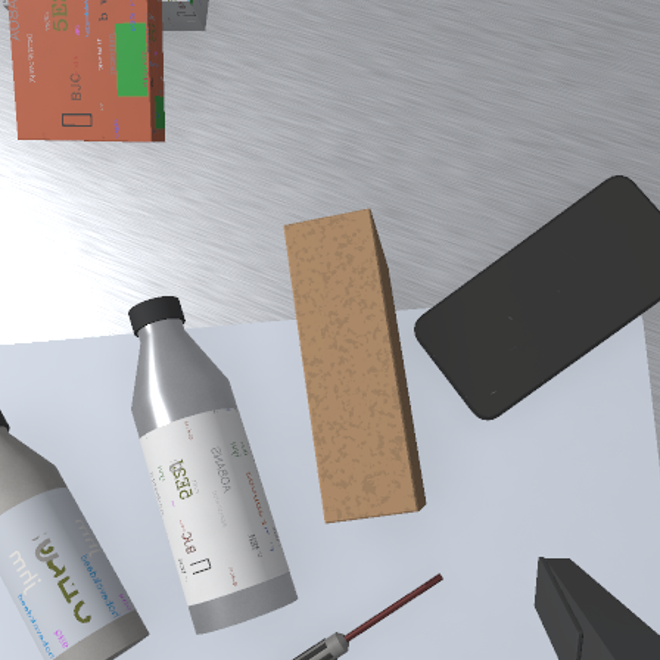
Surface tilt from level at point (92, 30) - 23°
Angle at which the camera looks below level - 76°
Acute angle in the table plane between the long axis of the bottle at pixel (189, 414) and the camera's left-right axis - 71°
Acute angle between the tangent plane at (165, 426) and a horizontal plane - 9°
